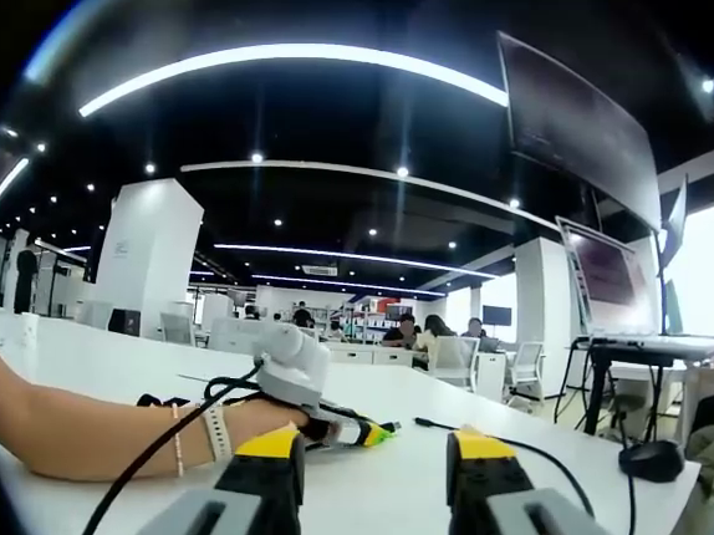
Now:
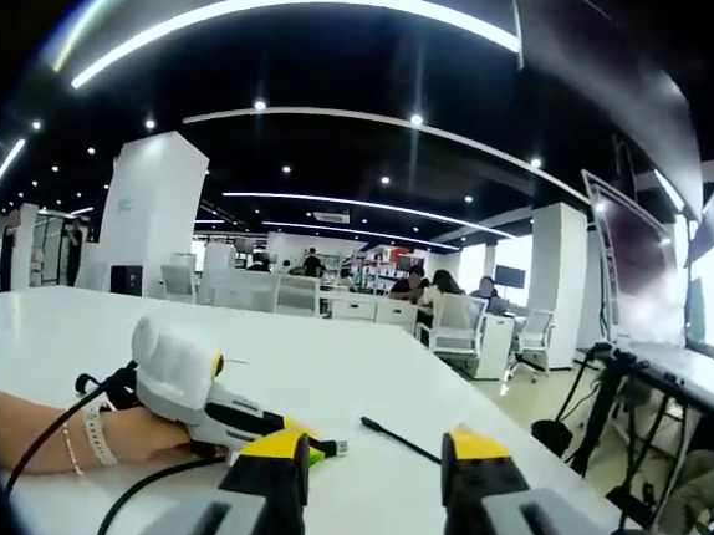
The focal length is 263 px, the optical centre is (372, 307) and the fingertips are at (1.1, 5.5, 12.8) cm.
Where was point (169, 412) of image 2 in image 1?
[297, 397]
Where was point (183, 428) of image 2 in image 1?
[304, 411]
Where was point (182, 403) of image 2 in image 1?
[312, 388]
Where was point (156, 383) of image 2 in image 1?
[293, 373]
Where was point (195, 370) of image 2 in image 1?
[325, 364]
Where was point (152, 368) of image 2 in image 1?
[293, 362]
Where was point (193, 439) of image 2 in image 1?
[311, 420]
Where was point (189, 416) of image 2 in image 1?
[315, 399]
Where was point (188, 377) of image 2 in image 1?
[319, 368]
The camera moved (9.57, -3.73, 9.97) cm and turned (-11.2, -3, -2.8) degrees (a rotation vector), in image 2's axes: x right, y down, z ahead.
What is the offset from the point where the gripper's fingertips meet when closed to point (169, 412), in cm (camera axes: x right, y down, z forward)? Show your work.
In image 1: (297, 397)
Lens distortion: too large to triangulate
Depth by eye ≈ 14.3 cm
Right of the camera ≈ -15.4 cm
Down from the camera ≈ 8.0 cm
From the fingertips = (right, down, depth) − fingertips = (-15.4, 8.0, 14.3) − (1.1, 5.5, 12.8) = (-16.5, 2.5, 1.5) cm
Between the fingers? no
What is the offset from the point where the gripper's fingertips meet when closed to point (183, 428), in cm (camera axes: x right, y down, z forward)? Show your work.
In image 1: (304, 411)
Lens distortion: too large to triangulate
Depth by eye ≈ 15.3 cm
Right of the camera ≈ -15.2 cm
Down from the camera ≈ 9.7 cm
From the fingertips = (right, down, depth) − fingertips = (-15.2, 9.7, 15.3) − (1.1, 5.5, 12.8) = (-16.3, 4.2, 2.5) cm
Between the fingers? no
